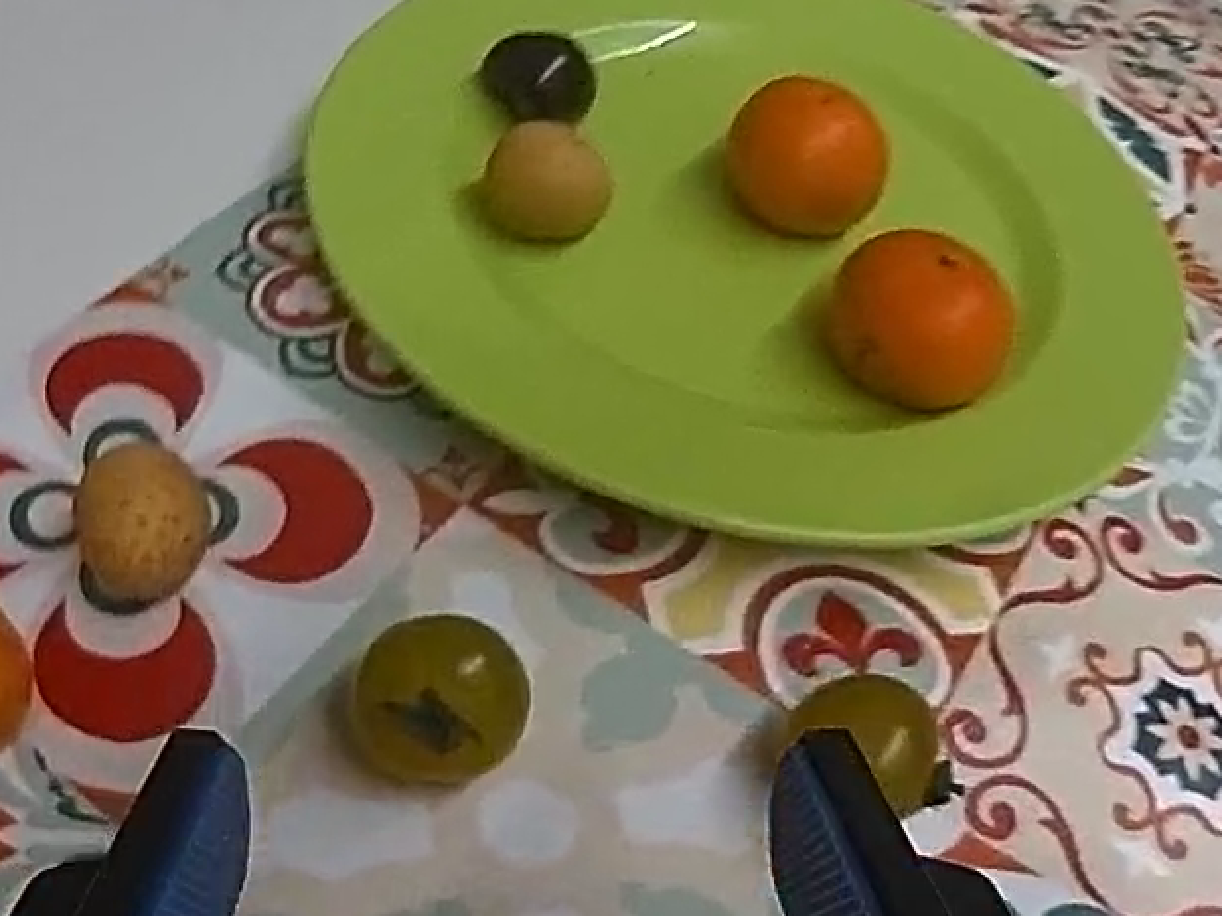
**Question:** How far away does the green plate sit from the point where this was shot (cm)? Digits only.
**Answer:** 23.2

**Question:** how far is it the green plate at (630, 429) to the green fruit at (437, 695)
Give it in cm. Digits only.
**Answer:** 7.1

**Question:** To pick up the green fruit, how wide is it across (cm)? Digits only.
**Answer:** 2.8

